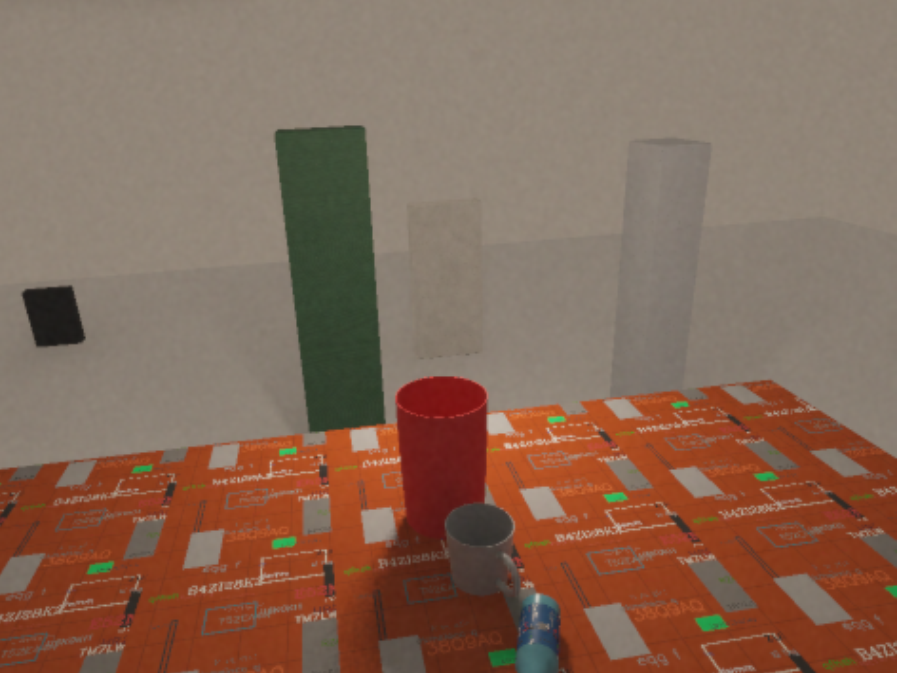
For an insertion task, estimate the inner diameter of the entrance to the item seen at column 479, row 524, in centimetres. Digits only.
8.8

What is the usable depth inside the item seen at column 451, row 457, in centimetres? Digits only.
20.1

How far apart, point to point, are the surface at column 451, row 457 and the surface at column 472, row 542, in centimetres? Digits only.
12.7

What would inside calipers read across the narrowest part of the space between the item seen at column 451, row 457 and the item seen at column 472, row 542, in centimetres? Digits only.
3.2

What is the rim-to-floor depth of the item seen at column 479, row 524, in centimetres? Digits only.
8.2

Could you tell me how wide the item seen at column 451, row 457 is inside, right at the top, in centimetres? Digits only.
13.0

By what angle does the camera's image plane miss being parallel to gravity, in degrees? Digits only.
22

